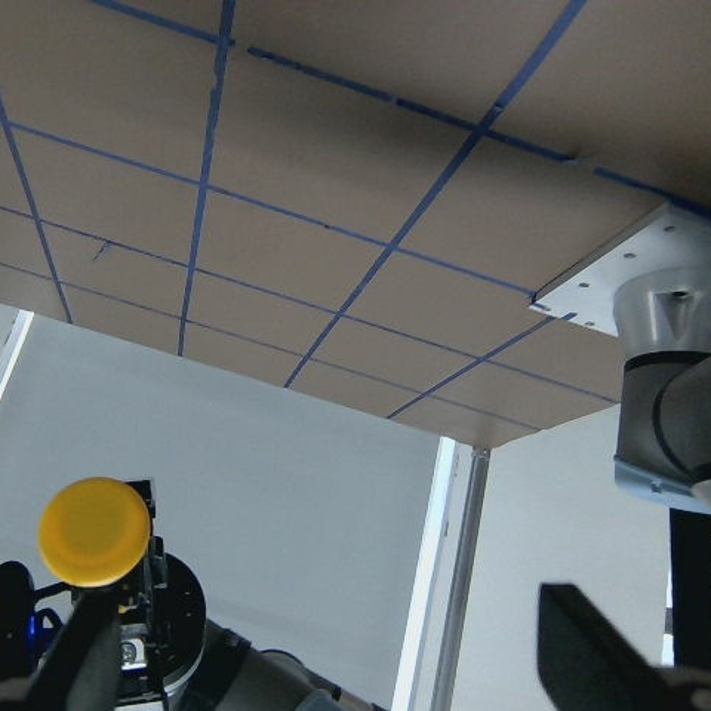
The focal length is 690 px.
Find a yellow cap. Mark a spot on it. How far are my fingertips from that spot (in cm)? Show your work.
Where the fingertips would meet: at (326, 608), depth: about 16.0 cm
Yellow cap: at (95, 532), depth: about 27.2 cm
Forward = object depth - fingertip depth = 27.2 - 16.0 = 11.2 cm
Right of the fingertips: about -8.4 cm
Down from the fingertips: about 1.2 cm
Straight-line distance = sqrt(forward^2 + right^2 + down^2) = sqrt(11.2^2 + (-8.4)^2 + 1.2^2) = 14.1 cm
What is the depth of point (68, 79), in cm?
69.3
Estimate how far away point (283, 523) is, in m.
2.568
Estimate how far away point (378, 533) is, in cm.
261.6
